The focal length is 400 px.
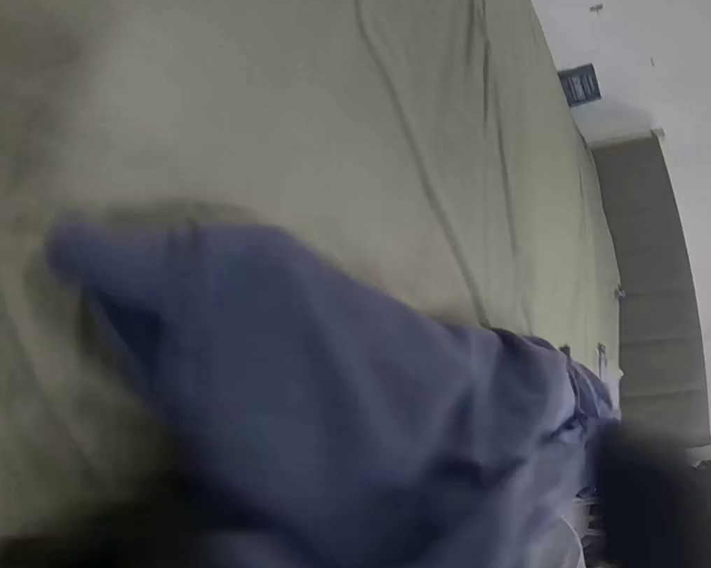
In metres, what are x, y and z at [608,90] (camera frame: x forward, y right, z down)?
(1.042, 0.828, -0.659)

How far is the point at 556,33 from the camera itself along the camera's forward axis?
916mm

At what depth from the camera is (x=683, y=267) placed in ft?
3.21

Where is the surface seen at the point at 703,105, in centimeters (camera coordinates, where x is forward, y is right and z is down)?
(93.6, 121.4, -63.5)

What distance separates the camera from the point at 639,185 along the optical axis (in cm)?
116.4

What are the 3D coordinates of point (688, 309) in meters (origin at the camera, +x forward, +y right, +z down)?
(0.947, 1.027, 0.107)

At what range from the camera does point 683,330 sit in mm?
946

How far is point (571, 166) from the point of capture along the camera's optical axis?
0.65m

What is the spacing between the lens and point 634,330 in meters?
1.03

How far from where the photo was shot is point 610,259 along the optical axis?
3.274ft

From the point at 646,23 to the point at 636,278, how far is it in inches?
32.64

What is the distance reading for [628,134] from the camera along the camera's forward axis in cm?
118.7

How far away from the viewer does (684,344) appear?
0.94 meters
